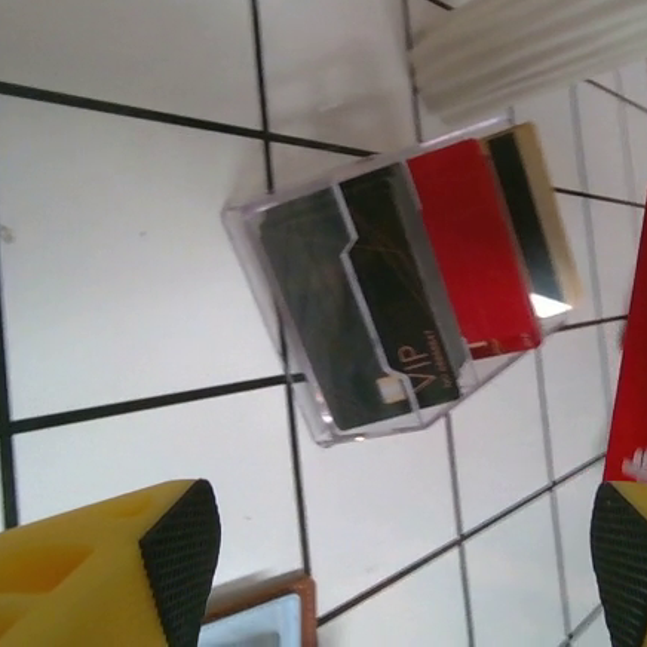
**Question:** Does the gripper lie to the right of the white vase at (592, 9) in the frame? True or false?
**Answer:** False.

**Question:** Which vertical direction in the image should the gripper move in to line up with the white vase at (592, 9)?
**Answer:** Up.

